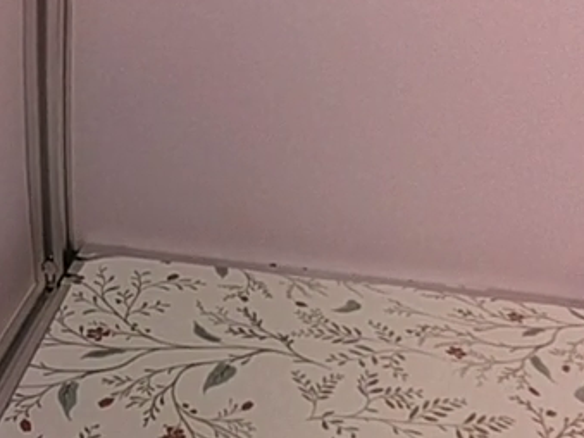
Q1. Which of the surface at (583,176) or the surface at (149,378) is the shorter distance from the camera?
A1. surface at (149,378)

Q2. Which of the surface at (534,352) or the surface at (281,216) is the shorter distance from the camera?
A2. surface at (534,352)

Q3. How far away from the viewer does the surface at (193,133) sit (cm)? Leave out the unit.
A3. 47.3

Q4. how far away is the surface at (583,176) from the surface at (149,378)
Use cm. Leave out the unit.
A4. 40.8

Q5. Distance of the surface at (193,133) relative to the surface at (40,297) (cm)? Leave out the unit.
A5. 18.7

Q6. How far do you reckon the surface at (281,216) is from the surface at (534,352) (cm)? Leave out the unit.
A6. 24.0

Q7. From the camera, how far is the surface at (40,297) (cm)? Leave out the unit.
A7. 45.4

Q8. is the camera less than 30cm away from the surface at (422,104)
A8. No

